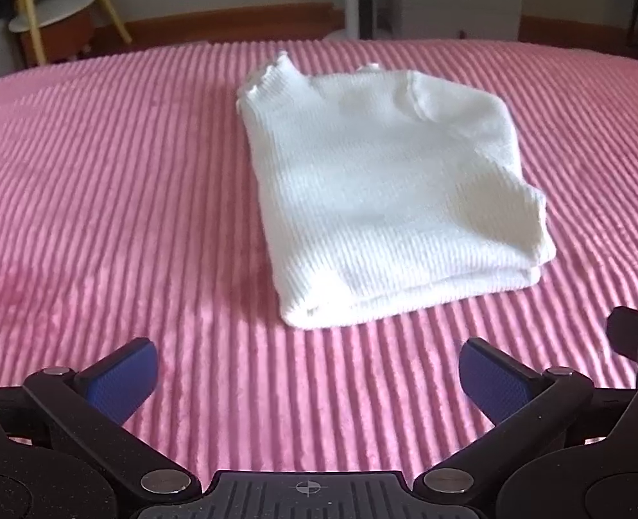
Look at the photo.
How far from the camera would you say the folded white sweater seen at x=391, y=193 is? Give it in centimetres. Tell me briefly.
Somewhere near 36.7 cm.
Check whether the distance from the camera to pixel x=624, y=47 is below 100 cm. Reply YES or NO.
NO
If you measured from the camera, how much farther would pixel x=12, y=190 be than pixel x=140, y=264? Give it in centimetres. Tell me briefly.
Around 7.0 cm, I think.
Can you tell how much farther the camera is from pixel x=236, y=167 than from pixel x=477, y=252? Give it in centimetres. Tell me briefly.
10.1 cm more distance.
